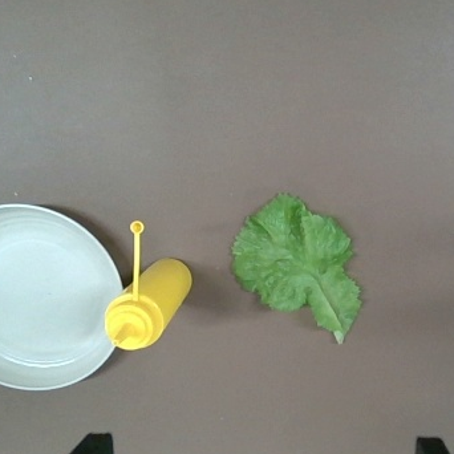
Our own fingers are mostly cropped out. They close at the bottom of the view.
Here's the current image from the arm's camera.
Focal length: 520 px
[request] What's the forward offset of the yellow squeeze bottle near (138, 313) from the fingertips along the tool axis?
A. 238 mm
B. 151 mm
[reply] A.
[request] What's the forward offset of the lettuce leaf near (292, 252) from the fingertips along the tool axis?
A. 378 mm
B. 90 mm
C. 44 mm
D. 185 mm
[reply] A.
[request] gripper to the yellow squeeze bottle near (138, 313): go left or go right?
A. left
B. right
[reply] A.
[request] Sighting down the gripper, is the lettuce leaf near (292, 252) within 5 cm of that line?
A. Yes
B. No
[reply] A.
